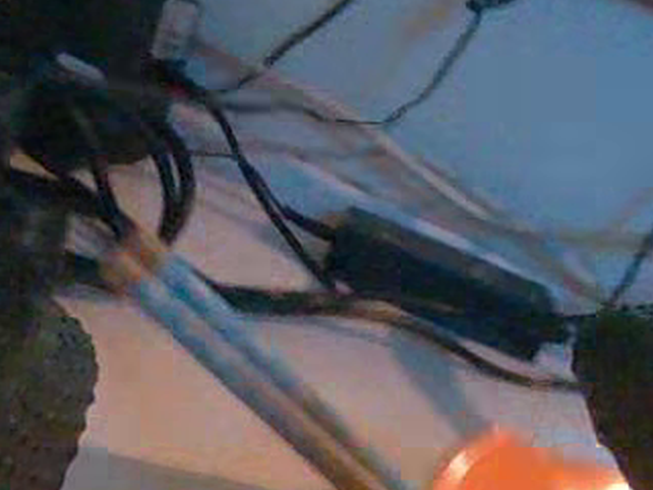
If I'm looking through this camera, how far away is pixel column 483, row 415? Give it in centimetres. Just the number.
37.9

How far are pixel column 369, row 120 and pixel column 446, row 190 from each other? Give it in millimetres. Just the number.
64

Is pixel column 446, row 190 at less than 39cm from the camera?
No

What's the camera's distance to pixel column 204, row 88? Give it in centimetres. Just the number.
51.8

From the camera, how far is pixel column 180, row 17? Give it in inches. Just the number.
18.8

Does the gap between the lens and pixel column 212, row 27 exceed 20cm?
Yes

